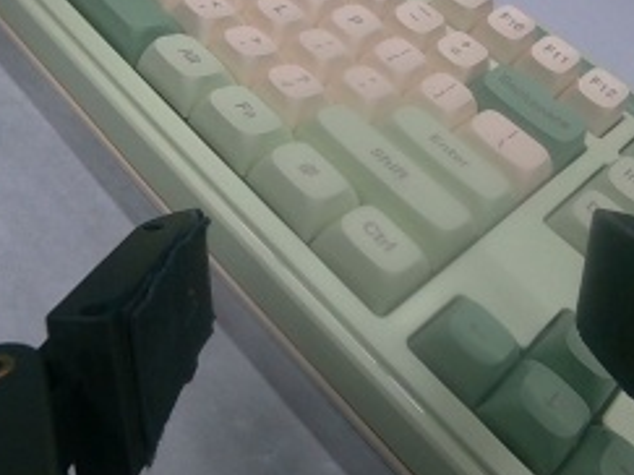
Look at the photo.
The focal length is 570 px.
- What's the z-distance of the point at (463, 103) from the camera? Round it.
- 16 cm.
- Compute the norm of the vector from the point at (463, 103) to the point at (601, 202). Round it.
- 5 cm.
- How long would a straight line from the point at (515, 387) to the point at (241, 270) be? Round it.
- 6 cm.
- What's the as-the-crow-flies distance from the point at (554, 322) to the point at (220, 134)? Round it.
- 9 cm.
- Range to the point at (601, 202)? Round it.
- 15 cm.
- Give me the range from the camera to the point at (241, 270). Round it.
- 13 cm.
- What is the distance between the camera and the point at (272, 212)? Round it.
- 13 cm.
